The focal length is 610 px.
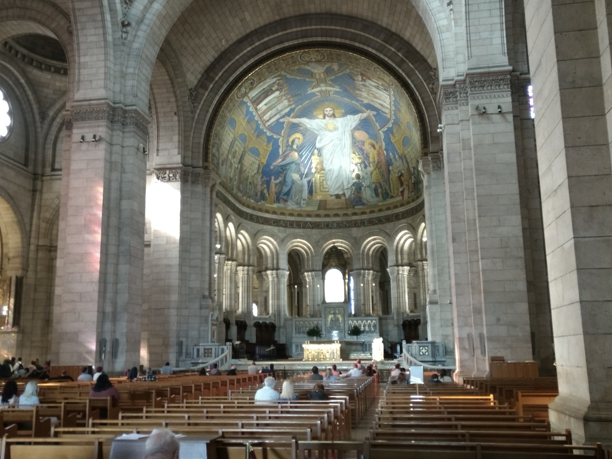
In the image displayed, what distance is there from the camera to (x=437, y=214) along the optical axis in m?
26.8

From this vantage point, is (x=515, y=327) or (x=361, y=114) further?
(x=361, y=114)

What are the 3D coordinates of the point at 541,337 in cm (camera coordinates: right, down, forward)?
(622, 286, 1631)

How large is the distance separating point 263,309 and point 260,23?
19.4 meters

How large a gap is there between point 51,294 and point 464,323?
19.1 m

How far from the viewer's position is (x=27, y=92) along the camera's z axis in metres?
27.2

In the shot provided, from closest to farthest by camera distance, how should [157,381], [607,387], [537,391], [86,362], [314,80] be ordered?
1. [607,387]
2. [537,391]
3. [157,381]
4. [86,362]
5. [314,80]

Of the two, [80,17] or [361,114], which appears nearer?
[80,17]

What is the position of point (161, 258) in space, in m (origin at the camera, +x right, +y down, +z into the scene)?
(-6.31, 1.27, 26.28)

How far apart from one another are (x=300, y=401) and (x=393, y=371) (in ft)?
31.6

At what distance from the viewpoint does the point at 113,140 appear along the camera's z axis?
1877cm

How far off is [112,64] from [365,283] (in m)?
25.9

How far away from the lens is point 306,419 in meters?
6.29

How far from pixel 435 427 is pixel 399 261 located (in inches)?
1339

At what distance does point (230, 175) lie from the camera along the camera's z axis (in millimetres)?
35080

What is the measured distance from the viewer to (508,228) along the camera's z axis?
15.5m

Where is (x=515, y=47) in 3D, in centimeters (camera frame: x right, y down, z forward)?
(597, -519, 1756)

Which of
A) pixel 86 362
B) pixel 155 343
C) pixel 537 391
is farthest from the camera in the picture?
pixel 155 343

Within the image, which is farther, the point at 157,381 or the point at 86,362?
the point at 86,362

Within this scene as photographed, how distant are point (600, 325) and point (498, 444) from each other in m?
2.39

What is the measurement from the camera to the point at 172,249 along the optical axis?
86.1 ft

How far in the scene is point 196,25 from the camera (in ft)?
88.2

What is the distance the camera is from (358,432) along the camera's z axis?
10.4 metres
